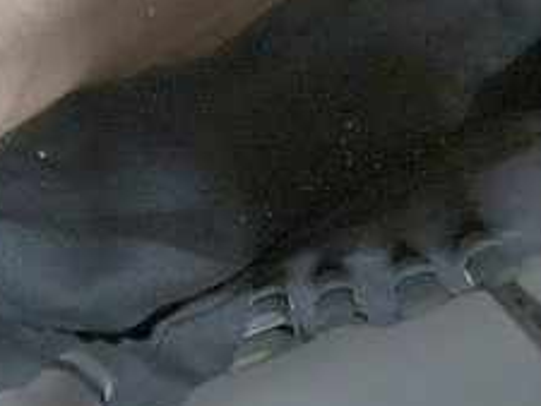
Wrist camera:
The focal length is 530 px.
is the camera less than 7.2 cm away from the bunched apron at pixel (224, 181)
Answer:
no
Work out how far the bunched apron at pixel (224, 181) is from pixel (258, 164).
Answer:
1.0 cm
depth from camera for pixel (183, 87)
Answer:
12.0 cm
please estimate depth for pixel (258, 164)
Answer:
13.1 cm
Report the depth value at pixel (393, 97).
Answer:
11.6 cm
Depth estimate for pixel (260, 8), please.
Answer:
11.3 cm
Tell me whether pixel (39, 169) is closer to the camera than pixel (498, 82).
Answer:
no
